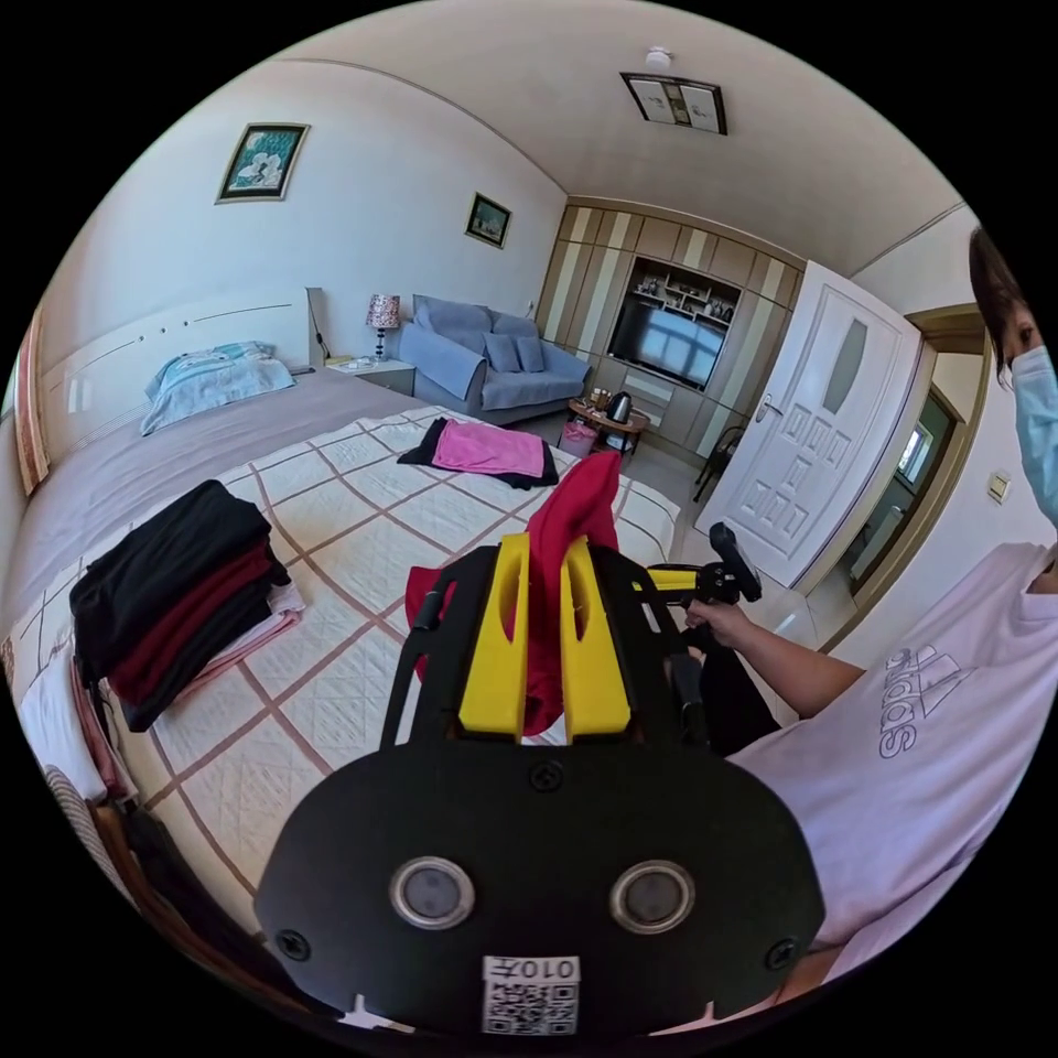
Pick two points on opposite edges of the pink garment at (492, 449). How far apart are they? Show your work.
Actual size ≈ 30.4 cm
Endpoints: (437, 443), (543, 456)
Size in the image = √((543 - 437)² + (456 - 443)²) = 107 px
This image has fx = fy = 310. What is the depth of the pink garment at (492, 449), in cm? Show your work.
Depth = focal length · actual size / size in the image = 310 · 30.4 / 107 = 88.1 cm
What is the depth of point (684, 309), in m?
2.889
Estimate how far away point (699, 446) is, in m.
3.312
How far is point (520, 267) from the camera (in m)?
2.666
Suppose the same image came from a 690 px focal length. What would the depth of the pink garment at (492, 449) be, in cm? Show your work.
Depth = focal length · actual size / size in the image = 690 · 30.4 / 107 = 196.0 cm
